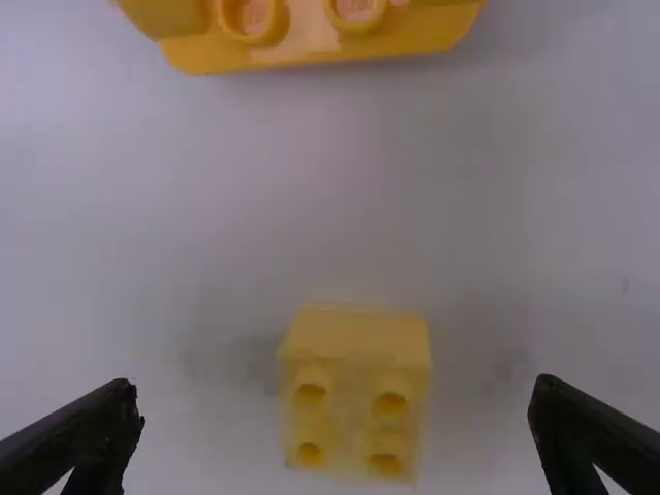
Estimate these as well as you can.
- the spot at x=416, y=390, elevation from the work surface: 21 millimetres
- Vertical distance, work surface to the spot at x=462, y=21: 18 millimetres
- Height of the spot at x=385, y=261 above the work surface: 0 millimetres
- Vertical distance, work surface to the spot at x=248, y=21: 20 millimetres
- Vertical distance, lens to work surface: 88 millimetres
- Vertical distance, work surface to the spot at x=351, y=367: 21 millimetres
